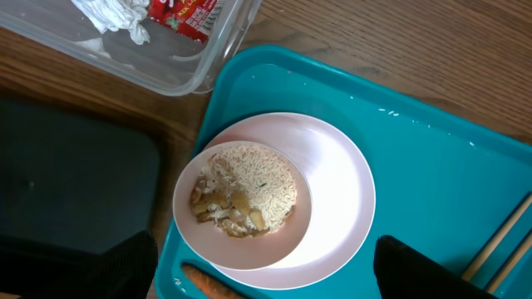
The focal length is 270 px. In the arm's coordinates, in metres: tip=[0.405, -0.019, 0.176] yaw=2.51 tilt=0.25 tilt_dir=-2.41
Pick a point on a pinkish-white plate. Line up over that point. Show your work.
Pinkish-white plate: at (322, 150)
Going straight down, the gripper lands at: (256, 150)
Gap right in the picture ~ 0.065 m
Gap up in the picture ~ -0.002 m
Picture right, in the arm's axes = (cos(yaw), sin(yaw)) = (cos(2.51), sin(2.51)) = (-0.807, 0.590)
Picture up, in the arm's axes = (-sin(yaw), cos(yaw)) = (-0.590, -0.807)
Move = gap right * picture right + gap up * picture up = 0.065 * (-0.807, 0.590) + (-0.002) * (-0.590, -0.807) = (-0.051, 0.040) m
Goal = tip + move = (0.405, -0.019) + (-0.051, 0.040) = (0.354, 0.021) m
Distance to move = sqrt((-0.051)**2 + 0.040**2) = 0.065 m
Lined up before moving (within 0.02 m)? 0.065 >= 0.02, so no
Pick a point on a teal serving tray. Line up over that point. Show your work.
Teal serving tray: at (451, 169)
Going straight down, the gripper lands at: (256, 150)
Gap right in the picture ~ 0.209 m
Gap up in the picture ~ -0.024 m
Picture right, in the arm's axes = (cos(yaw), sin(yaw)) = (cos(2.51), sin(2.51)) = (-0.807, 0.590)
Picture up, in the arm's axes = (-sin(yaw), cos(yaw)) = (-0.590, -0.807)
Move = gap right * picture right + gap up * picture up = 0.209 * (-0.807, 0.590) + (-0.024) * (-0.590, -0.807) = (-0.155, 0.143) m
Goal = tip + move = (0.405, -0.019) + (-0.155, 0.143) = (0.250, 0.124) m
Distance to move = sqrt((-0.155)**2 + 0.143**2) = 0.211 m
Lined up before moving (within 0.02 m)? 0.211 >= 0.02, so no
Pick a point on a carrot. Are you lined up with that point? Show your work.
Carrot: at (202, 279)
Going straight down, the gripper lands at: (256, 150)
Gap right in the picture ~ -0.058 m
Gap up in the picture ~ -0.145 m
Picture right, in the arm's axes = (cos(yaw), sin(yaw)) = (cos(2.51), sin(2.51)) = (-0.807, 0.590)
Picture up, in the arm's axes = (-sin(yaw), cos(yaw)) = (-0.590, -0.807)
Move = gap right * picture right + gap up * picture up = -0.058 * (-0.807, 0.590) + (-0.145) * (-0.590, -0.807) = (0.132, 0.083) m
Goal = tip + move = (0.405, -0.019) + (0.132, 0.083) = (0.537, 0.064) m
Distance to move = sqrt(0.132**2 + 0.083**2) = 0.156 m
Lined up (within 0.02 m)? 0.156 >= 0.02, so no
